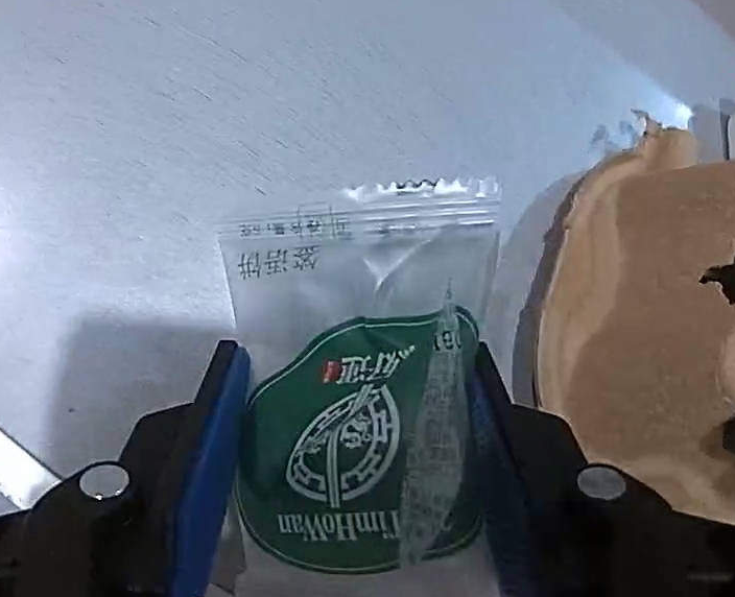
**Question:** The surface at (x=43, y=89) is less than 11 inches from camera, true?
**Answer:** Yes

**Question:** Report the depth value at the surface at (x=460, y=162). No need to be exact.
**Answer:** 6 inches

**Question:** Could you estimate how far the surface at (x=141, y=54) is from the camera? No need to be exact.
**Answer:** 6 inches

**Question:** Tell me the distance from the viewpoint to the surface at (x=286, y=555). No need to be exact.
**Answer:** 4 inches

